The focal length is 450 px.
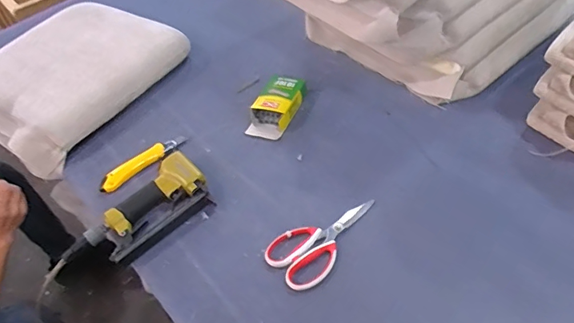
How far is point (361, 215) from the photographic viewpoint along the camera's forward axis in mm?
729

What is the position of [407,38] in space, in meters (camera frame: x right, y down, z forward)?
(0.227, -0.232, 0.853)

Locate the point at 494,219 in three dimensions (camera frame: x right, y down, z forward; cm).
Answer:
(31.7, 8.9, 69.1)

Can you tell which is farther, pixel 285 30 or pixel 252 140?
pixel 285 30

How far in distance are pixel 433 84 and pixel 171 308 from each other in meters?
0.63

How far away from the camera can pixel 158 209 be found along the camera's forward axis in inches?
31.15

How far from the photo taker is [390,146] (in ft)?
2.68

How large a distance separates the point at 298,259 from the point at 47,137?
1.939 ft

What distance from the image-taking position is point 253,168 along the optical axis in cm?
85.6

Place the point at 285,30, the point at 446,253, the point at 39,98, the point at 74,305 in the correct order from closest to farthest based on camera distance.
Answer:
the point at 446,253, the point at 39,98, the point at 285,30, the point at 74,305

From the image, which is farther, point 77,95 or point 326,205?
point 77,95

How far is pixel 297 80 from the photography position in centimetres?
98.1

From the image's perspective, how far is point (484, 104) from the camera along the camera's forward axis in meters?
0.88

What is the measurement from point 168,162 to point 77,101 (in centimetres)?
33.8

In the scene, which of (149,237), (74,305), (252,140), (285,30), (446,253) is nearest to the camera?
(446,253)

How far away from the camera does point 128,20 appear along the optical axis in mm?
1100

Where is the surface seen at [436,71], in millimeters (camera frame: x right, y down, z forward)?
(294, -176, 887)

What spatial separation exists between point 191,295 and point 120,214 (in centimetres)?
20.1

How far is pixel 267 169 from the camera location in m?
0.85

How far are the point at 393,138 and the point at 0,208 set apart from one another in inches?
30.24

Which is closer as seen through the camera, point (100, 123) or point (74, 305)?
point (100, 123)

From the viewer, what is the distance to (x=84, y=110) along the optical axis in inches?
38.57

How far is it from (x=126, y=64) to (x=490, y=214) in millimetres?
811
